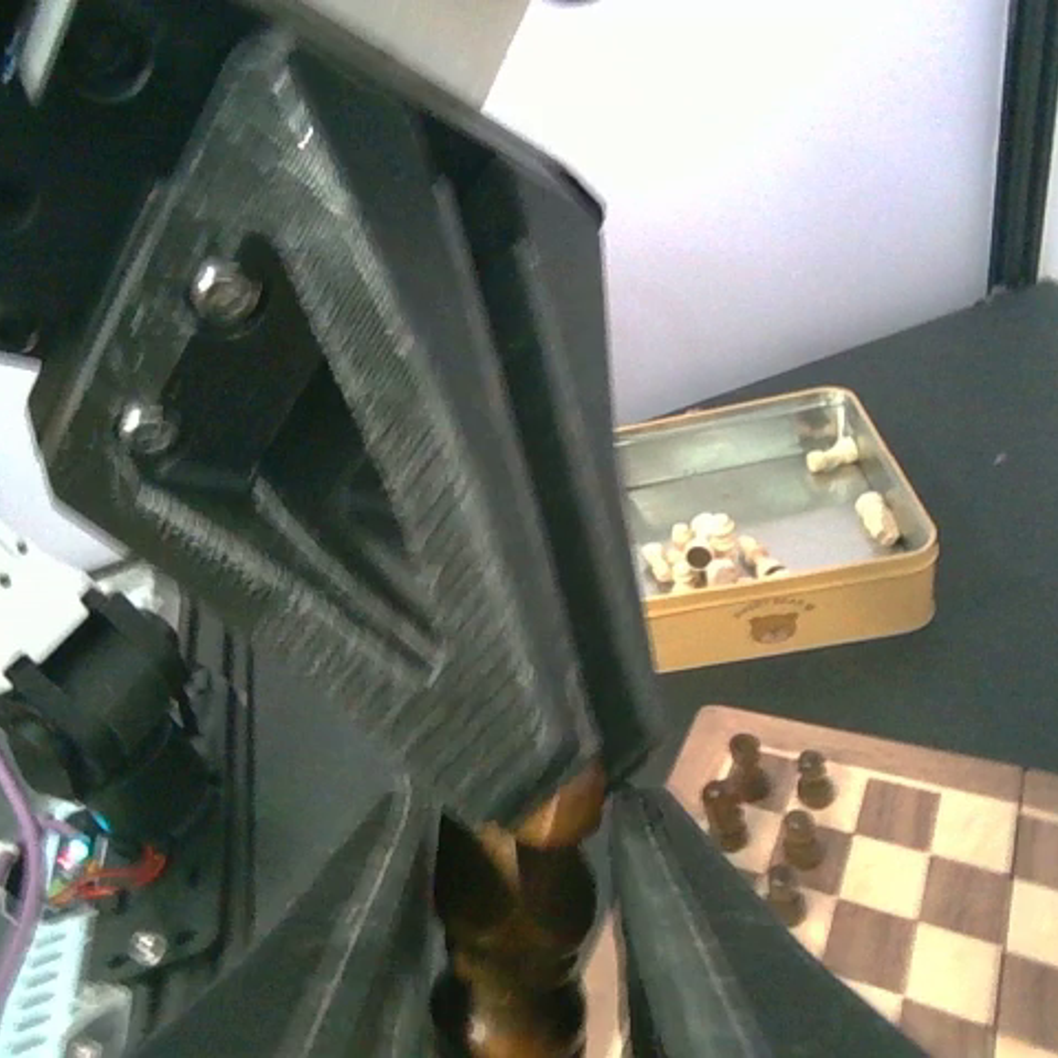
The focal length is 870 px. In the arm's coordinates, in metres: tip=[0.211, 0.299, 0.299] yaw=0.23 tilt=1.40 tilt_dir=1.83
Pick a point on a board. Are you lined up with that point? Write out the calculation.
Board: at (1015, 913)
Going straight down, the gripper lands at: (523, 831)
Error right in the picture ≈ 0.134 m
Error up in the picture ≈ 0.122 m (measured in the arm's xy plane; from this camera angle, the point appears below the landing spot)
Picture right, in the arm's axes = (cos(yaw), sin(yaw)) = (cos(0.23), sin(0.23)) = (0.974, 0.228)
Picture up, in the arm's axes = (-sin(yaw), cos(yaw)) = (-0.228, 0.974)
Move = error right × picture right + error up × picture up = 0.134 × (0.974, 0.228) + 0.122 × (-0.228, 0.974) = (0.103, 0.149) m
Target = tip + move = (0.211, 0.299) + (0.103, 0.149) = (0.314, 0.448) m
Distance to move = √(0.103² + 0.149²) = 0.181 m
Lined up (within 0.02 m)? 0.181 ≥ 0.02, so no
